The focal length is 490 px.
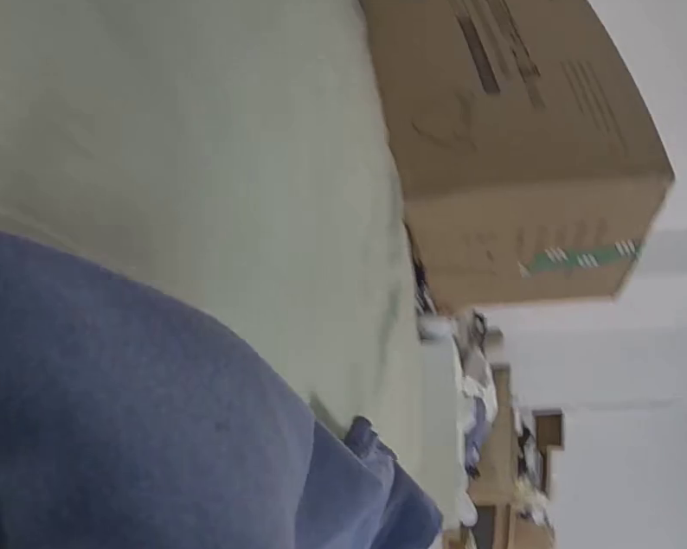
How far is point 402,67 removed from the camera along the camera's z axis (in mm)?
971

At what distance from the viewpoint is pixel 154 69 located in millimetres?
185

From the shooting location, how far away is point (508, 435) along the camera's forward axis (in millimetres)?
1748

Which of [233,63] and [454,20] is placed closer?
[233,63]

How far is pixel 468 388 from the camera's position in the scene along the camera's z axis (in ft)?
3.887

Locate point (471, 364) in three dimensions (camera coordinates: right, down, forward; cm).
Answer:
(33.5, 21.5, 125.8)

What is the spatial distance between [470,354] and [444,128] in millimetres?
636

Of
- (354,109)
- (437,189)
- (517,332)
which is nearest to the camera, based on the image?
(354,109)

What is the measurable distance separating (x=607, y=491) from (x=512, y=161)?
2.786 meters

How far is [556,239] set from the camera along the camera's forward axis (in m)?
0.941

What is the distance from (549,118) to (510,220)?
202mm

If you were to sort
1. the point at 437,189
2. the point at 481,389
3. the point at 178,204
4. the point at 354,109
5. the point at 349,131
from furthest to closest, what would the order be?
the point at 481,389 → the point at 437,189 → the point at 354,109 → the point at 349,131 → the point at 178,204

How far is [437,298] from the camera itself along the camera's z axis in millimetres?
1238

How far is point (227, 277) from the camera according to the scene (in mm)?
211

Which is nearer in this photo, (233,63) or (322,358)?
(233,63)

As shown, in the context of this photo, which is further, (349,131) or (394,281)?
(394,281)

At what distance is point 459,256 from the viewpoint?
1.026m

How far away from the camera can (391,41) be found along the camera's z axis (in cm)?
100.8

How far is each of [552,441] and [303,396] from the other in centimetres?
312.3

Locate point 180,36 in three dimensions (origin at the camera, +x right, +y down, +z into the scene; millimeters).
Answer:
(-67, -117, 213)

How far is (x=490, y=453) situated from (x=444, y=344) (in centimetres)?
109.8

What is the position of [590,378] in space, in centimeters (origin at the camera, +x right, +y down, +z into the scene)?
(157.5, 53.7, 287.6)
